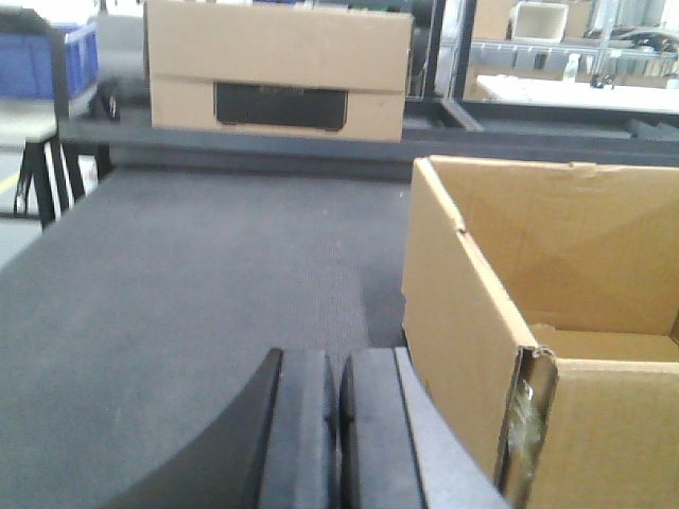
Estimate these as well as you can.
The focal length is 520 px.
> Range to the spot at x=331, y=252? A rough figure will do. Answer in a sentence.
The depth is 29 in.
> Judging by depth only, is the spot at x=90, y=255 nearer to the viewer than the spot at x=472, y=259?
No.
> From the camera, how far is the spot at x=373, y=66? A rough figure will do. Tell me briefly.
About 37 in.
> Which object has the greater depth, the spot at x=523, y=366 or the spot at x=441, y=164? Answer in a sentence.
I think the spot at x=441, y=164.
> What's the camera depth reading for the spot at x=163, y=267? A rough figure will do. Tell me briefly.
26 in or so.
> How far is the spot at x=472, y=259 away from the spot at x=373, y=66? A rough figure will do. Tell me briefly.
Roughly 27 in.
